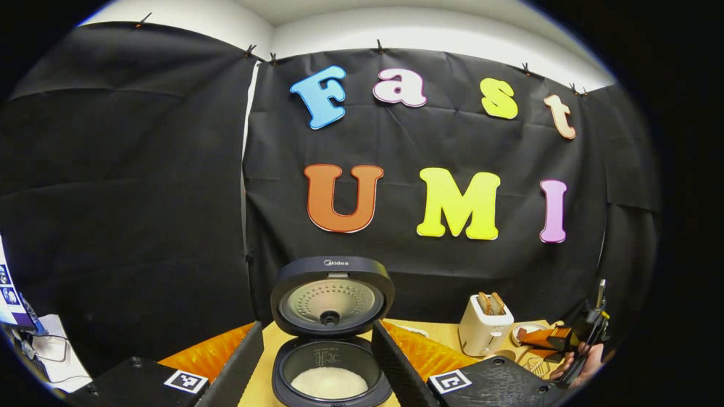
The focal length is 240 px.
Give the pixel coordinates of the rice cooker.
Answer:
(330, 397)

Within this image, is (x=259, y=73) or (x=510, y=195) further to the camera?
(x=259, y=73)

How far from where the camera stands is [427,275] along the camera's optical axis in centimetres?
81.9

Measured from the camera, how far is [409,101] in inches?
34.42

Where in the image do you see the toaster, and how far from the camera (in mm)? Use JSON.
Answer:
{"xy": [485, 323], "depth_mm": 477}

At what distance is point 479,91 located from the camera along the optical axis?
81.8 centimetres

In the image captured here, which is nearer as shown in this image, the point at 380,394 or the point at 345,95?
the point at 380,394

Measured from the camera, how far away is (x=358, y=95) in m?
0.91

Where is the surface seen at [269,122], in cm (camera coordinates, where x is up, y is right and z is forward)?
(42.6, -39.6, 92.9)

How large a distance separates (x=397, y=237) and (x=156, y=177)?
35.59 inches

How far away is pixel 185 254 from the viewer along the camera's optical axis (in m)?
0.64

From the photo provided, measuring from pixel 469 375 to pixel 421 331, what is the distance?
0.73m

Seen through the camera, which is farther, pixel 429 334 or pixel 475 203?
pixel 475 203

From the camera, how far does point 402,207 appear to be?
0.86 metres

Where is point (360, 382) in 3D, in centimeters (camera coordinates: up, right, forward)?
(-42.9, 1.7, 35.6)

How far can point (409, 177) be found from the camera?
0.87 m

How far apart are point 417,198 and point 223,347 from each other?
0.83 m

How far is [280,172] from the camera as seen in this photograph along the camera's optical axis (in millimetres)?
915

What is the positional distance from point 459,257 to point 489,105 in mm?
736
